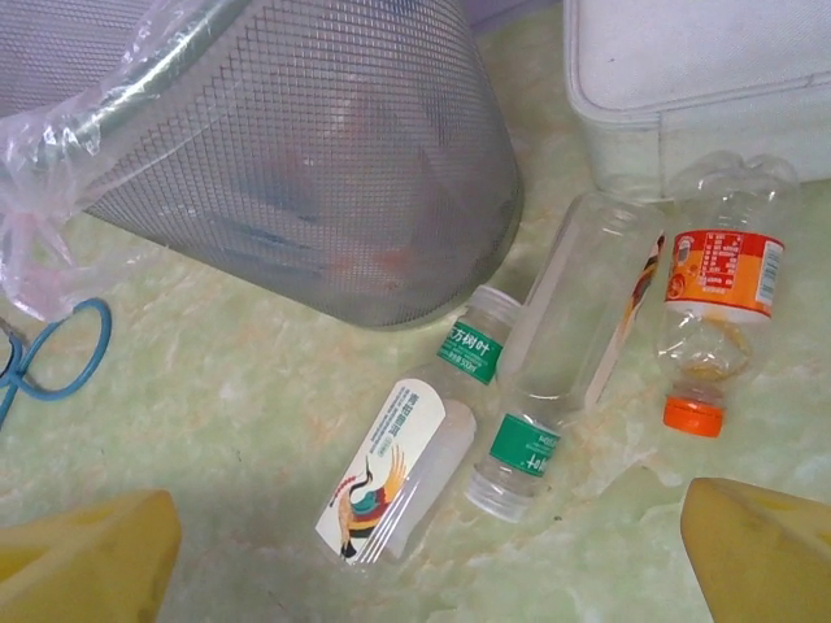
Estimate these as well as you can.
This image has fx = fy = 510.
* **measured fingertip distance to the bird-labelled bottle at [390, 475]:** 0.227 metres
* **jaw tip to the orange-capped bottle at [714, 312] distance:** 0.237 metres
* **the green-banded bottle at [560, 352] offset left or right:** right: 0.083 metres
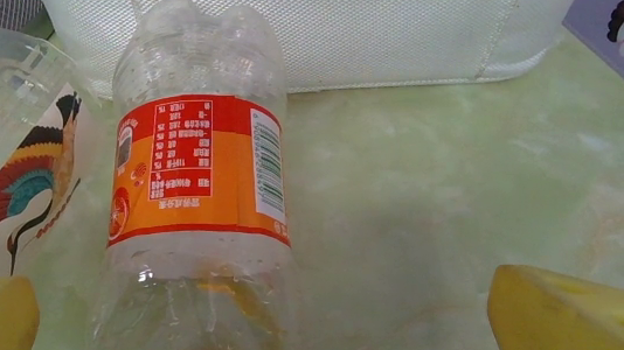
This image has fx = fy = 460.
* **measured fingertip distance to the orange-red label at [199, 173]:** 0.039 metres
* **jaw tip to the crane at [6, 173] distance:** 0.085 metres
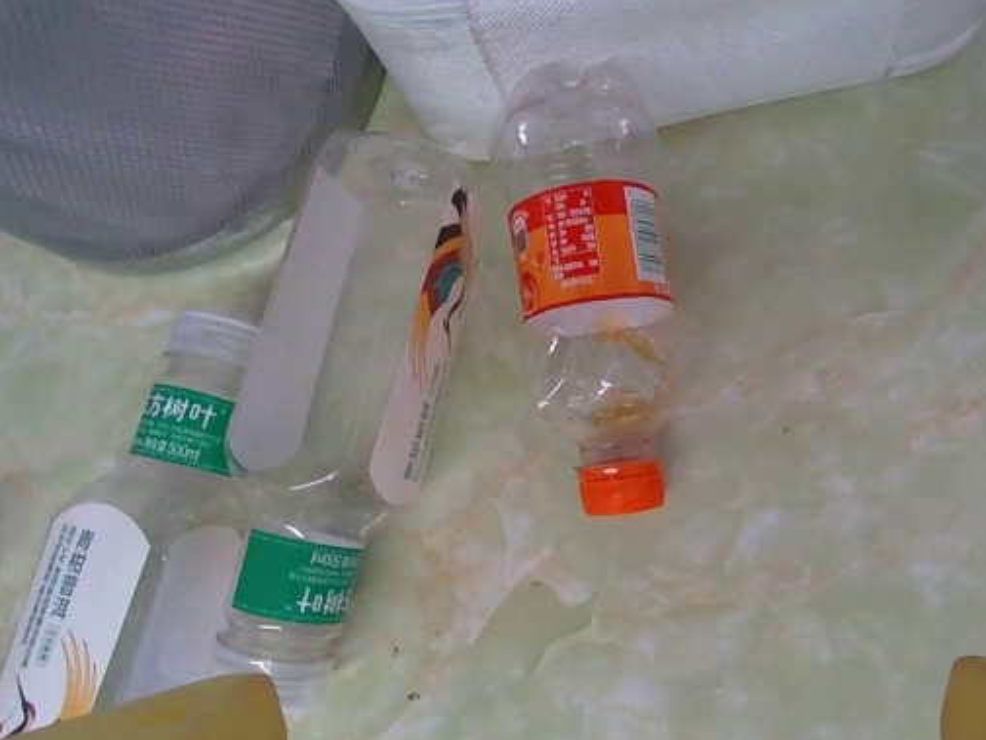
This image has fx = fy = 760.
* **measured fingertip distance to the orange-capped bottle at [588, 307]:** 0.172 metres
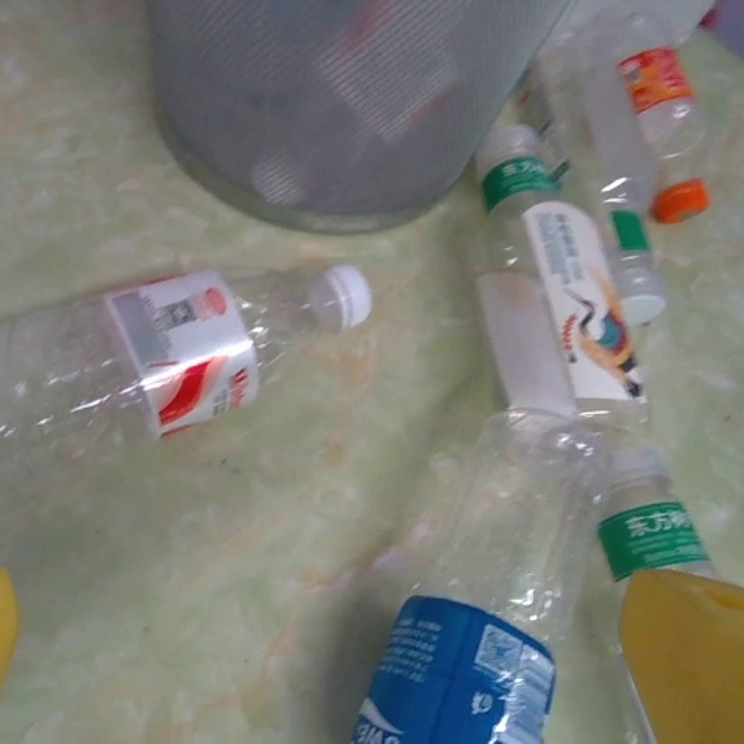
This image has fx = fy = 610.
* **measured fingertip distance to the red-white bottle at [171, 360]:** 0.164 metres
